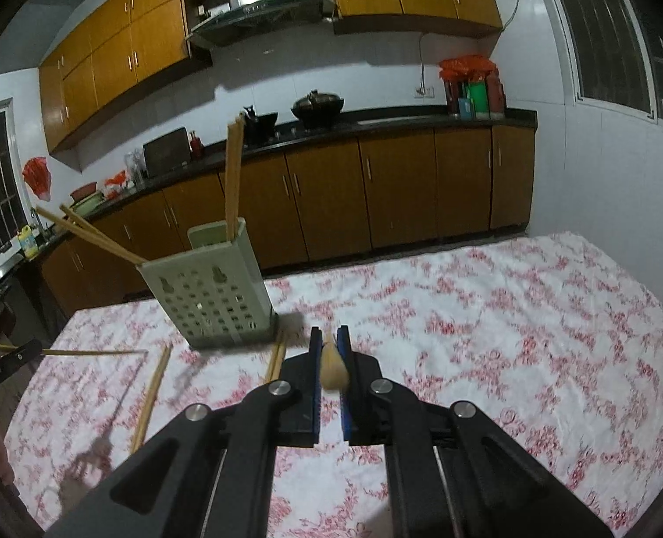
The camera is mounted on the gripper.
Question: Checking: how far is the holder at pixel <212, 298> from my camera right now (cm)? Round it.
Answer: 28

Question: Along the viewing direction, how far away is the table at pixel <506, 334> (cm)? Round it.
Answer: 26

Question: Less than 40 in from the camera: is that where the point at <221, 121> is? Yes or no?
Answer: No.

